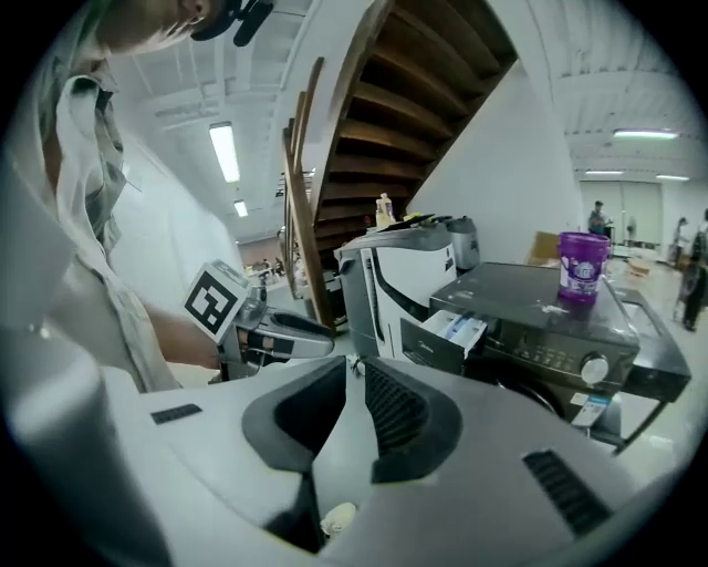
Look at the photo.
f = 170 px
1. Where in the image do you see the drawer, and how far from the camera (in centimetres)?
455,328, 44.4 centimetres
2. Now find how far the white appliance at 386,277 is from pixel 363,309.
Pixel 363,309 and the white appliance at 386,277 sit about 30.1 centimetres from each other.
